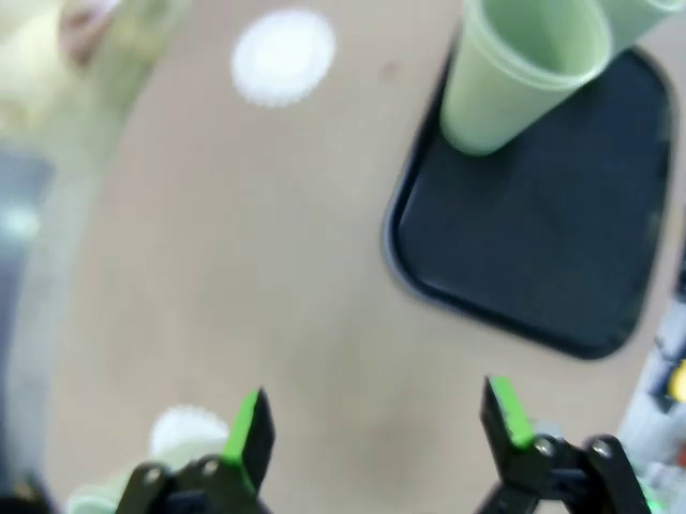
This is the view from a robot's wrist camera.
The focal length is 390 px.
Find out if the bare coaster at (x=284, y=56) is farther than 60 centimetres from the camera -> no
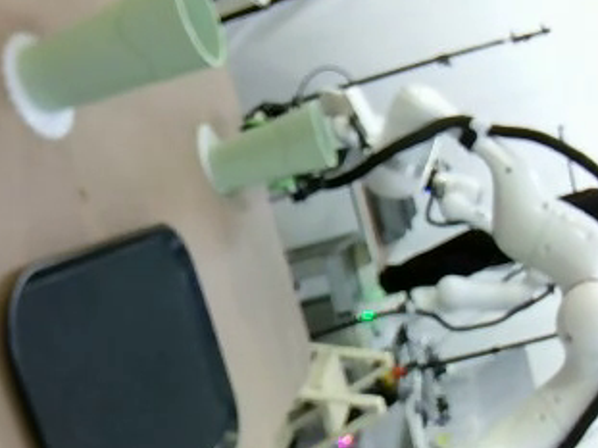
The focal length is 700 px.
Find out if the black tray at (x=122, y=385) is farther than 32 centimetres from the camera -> yes
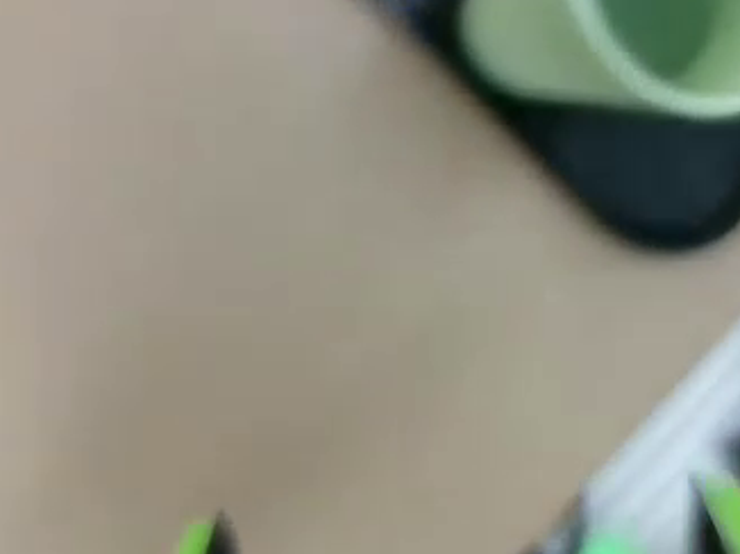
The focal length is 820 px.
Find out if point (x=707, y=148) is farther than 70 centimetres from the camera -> no
